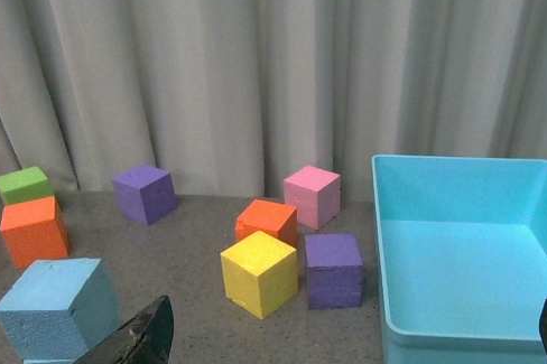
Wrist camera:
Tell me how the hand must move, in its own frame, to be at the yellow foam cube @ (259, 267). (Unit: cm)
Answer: 6.1 centimetres to the left, 20.9 centimetres down, 28.7 centimetres forward.
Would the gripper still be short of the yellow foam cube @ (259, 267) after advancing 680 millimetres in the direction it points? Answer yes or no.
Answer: No.
